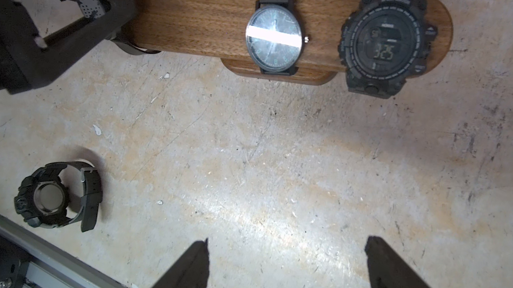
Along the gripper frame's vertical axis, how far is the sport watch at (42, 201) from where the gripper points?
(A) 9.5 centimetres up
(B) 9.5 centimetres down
(B)
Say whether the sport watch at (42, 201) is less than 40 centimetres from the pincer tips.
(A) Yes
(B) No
(A)
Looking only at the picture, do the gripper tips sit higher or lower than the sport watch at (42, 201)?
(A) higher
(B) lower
(B)
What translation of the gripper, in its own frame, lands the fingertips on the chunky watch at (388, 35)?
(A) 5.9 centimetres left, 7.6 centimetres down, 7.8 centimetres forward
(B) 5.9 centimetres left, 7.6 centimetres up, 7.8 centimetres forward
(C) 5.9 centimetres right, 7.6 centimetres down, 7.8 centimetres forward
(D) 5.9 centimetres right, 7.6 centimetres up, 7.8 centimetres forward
(D)
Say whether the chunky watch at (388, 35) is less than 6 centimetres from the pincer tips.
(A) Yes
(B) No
(B)
